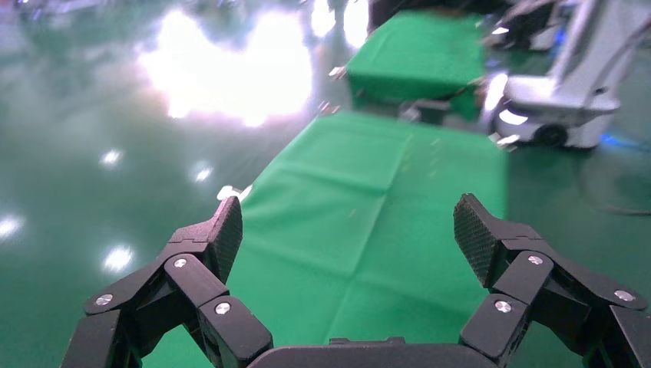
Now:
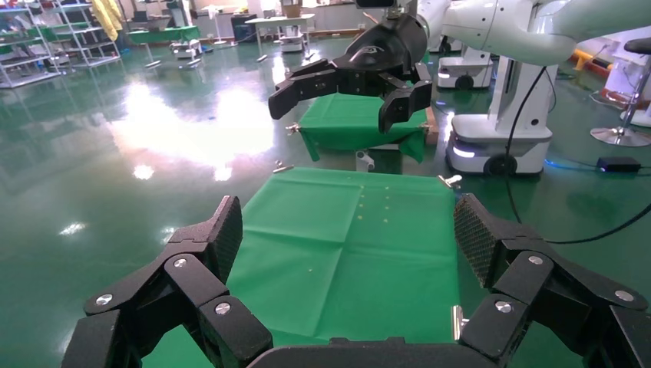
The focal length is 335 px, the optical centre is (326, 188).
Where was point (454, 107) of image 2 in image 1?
[510, 67]
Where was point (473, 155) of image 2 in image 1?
[522, 121]
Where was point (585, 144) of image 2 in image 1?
[648, 121]
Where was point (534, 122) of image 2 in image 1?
[600, 91]
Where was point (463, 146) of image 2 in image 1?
[513, 111]
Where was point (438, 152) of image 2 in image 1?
[483, 116]
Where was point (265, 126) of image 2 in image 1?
[303, 72]
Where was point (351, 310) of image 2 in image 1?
[391, 258]
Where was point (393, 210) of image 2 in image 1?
[440, 165]
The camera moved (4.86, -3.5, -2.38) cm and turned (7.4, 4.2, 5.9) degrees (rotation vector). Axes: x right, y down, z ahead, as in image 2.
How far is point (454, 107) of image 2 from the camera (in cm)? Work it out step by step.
Same point in image 1: (510, 67)
Lens distortion: small
With the camera's turn undone = (510, 67) rotated by (-7.4, -4.2, -5.9) degrees = (463, 102)
Shift in x = 463 - 454 = 9 px, too small to triangulate
Estimated depth: about 306.8 cm
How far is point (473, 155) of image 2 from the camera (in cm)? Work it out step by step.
Same point in image 1: (522, 121)
Lens distortion: small
With the camera's turn undone = (522, 121) rotated by (-7.4, -4.2, -5.9) degrees = (482, 149)
Shift in x = 482 - 473 = 9 px, too small to triangulate
Estimated depth: about 204.5 cm
